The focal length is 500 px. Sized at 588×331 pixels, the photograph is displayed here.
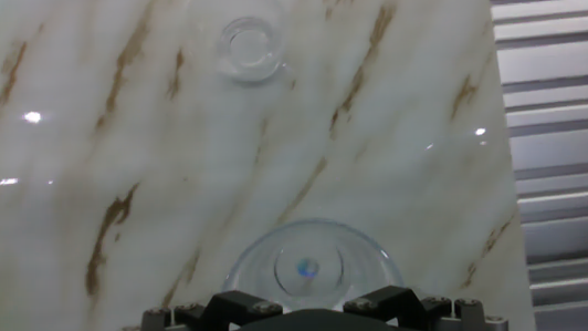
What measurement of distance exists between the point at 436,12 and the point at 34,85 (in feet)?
1.166

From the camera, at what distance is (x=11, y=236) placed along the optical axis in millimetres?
452

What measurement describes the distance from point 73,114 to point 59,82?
0.099 feet

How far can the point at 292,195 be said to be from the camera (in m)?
0.444

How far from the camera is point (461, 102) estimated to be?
43.6 cm

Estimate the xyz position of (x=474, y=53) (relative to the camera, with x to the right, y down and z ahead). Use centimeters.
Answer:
(16.0, -9.9, 43.4)

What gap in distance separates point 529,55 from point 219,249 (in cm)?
32.6

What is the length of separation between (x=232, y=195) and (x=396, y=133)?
0.509 ft

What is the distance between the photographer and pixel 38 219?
45.1 centimetres

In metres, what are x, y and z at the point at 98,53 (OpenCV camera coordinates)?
(-0.169, -0.097, 0.444)

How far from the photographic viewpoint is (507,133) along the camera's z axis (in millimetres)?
437

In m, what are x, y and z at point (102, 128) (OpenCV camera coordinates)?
(-0.167, -0.032, 0.446)

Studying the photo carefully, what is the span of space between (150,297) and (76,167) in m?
0.130

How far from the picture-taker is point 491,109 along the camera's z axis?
43.6 centimetres

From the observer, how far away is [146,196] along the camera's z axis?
448 mm

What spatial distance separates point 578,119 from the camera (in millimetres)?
437

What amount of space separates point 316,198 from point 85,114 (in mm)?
214

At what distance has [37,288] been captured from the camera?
45.5 centimetres
